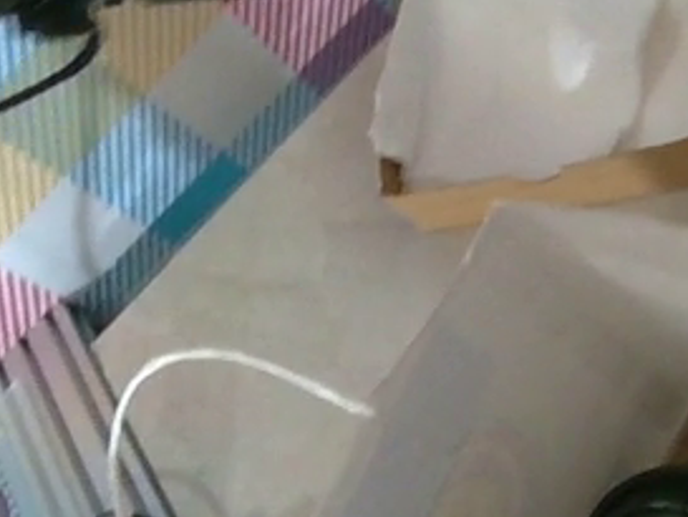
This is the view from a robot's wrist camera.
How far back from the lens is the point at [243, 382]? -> About 68.8cm.
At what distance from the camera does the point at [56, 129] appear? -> About 73.8cm.
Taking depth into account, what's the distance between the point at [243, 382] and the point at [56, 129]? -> About 22.8cm.
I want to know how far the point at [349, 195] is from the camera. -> About 70.3cm.
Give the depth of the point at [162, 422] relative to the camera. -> About 71.4cm.
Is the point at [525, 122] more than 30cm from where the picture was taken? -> Yes.
